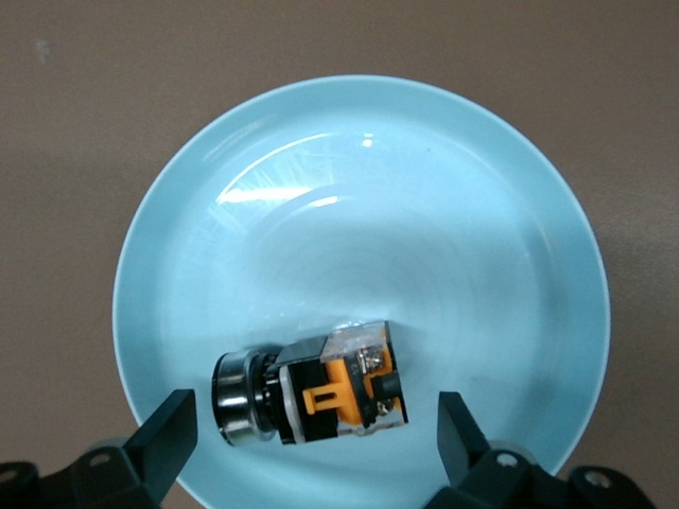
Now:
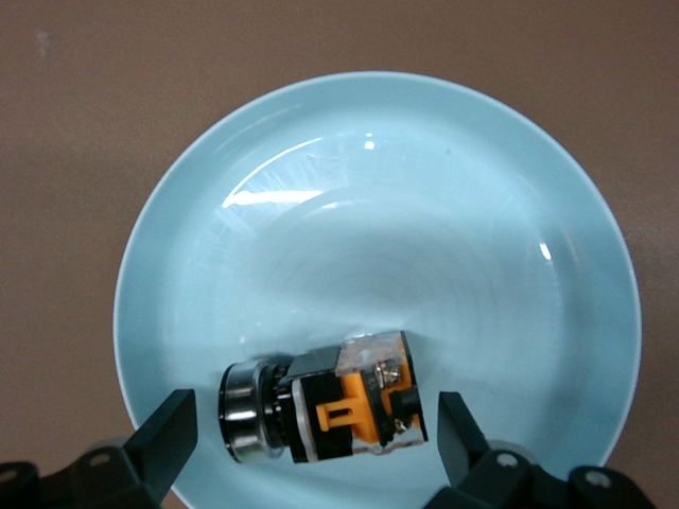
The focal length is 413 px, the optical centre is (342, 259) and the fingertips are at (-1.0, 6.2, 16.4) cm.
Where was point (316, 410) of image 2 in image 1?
[303, 395]
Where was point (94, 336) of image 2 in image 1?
[95, 331]
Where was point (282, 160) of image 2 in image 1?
[271, 160]
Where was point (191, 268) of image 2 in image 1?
[186, 264]
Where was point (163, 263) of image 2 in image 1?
[159, 259]
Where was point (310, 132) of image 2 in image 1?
[297, 132]
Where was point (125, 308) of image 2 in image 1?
[123, 302]
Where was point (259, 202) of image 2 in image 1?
[249, 199]
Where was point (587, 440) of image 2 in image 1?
[561, 422]
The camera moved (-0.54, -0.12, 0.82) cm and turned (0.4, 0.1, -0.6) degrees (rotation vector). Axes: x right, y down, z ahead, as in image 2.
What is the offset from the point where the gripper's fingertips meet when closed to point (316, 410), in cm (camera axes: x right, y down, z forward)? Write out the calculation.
Same point in image 1: (303, 395)
Lens distortion: small
Without the rotation = (303, 395) rotated by (-0.4, -0.1, 0.6) degrees = (301, 398)
Parallax in x = 301 - 316 = -15 px
Pixels from centre = 301 - 342 = -41 px
Depth = (focal length · move right - pixels from centre · move ahead) / parallax = (413 · (-0.54) - (-41) · 0.82) / (-15) = (-223.02 - (-33.62)) / (-15) = -189.4 / (-15) = 12.6 cm
Right of the camera = (x - centre x) · depth / focal length = (316 - 342) · 12.6 / 413 = -0.8 cm
Down from the camera = (y - centre y) · depth / focal length = (410 - 259) · 12.6 / 413 = 4.6 cm
From the fingertips = (right, down, depth) - fingertips = (-0.8, 4.6, 12.6) - (-1.0, 6.2, 16.4) = (0.2, -1.6, -3.8) cm
Between the fingers? no
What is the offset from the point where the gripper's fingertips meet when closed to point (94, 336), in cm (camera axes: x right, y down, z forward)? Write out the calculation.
Same point in image 1: (95, 331)
Lens distortion: small
Without the rotation = (95, 331) rotated by (-0.4, -0.1, 0.6) degrees = (93, 331)
Parallax in y = 331 - 336 = -5 px, too small to triangulate
Depth by eye ≈ 16.8 cm
Right of the camera = (x - centre x) · depth / focal length = (94 - 342) · 16.8 / 413 = -10.1 cm
Down from the camera = (y - centre y) · depth / focal length = (336 - 259) · 16.8 / 413 = 3.1 cm
From the fingertips = (right, down, depth) - fingertips = (-10.1, 3.1, 16.8) - (-1.0, 6.2, 16.4) = (-9.1, -3.1, 0.4) cm
Between the fingers? no
